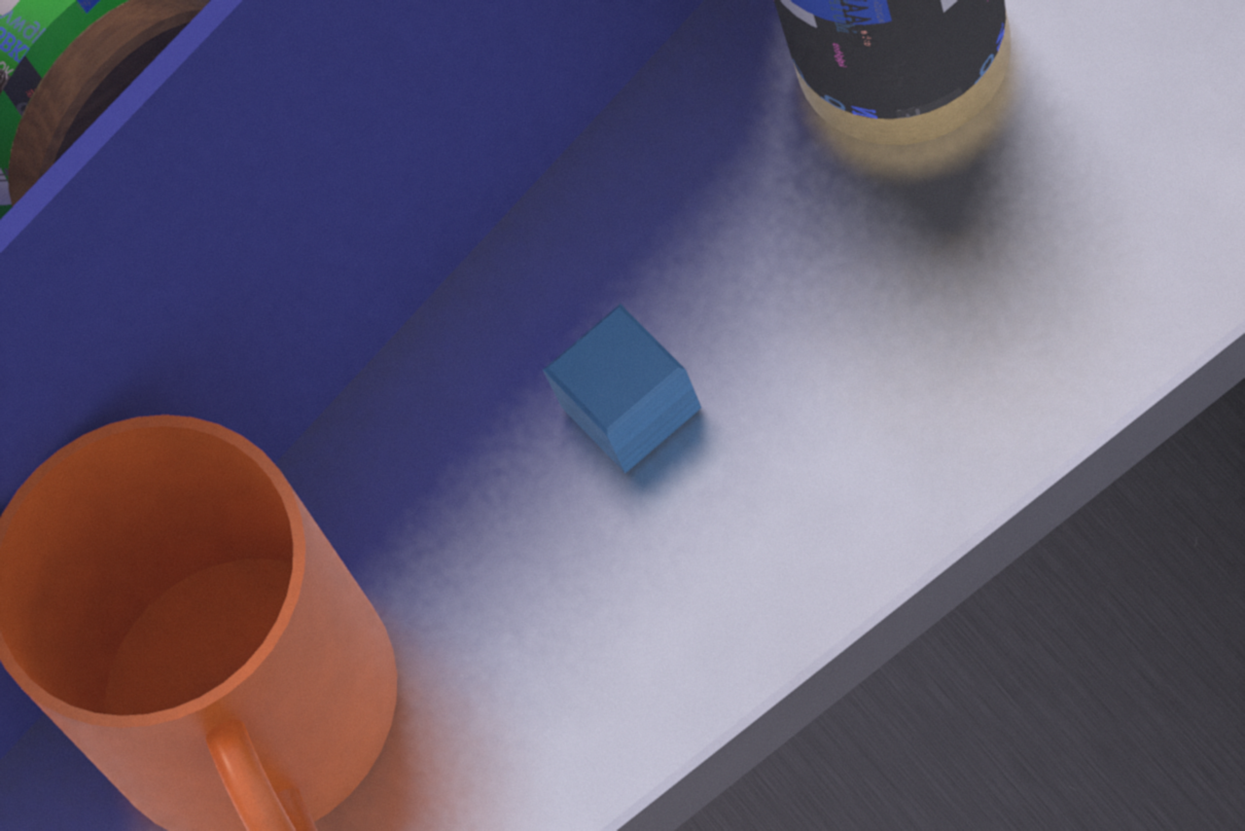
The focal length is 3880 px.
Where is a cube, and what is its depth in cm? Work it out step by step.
Pixel: (622, 388)
Edge pixels: (580, 338), (666, 437)
Span in the image = sqrt((666 - 580)**2 + (437 - 338)**2) = 131 px
True span ~ 3.5 cm
Depth = focal length * true span / span in the image = 3880 * 3.5 / 131 = 103.7 cm
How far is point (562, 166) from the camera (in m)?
1.07
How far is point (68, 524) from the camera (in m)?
0.98
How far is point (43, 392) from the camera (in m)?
0.94
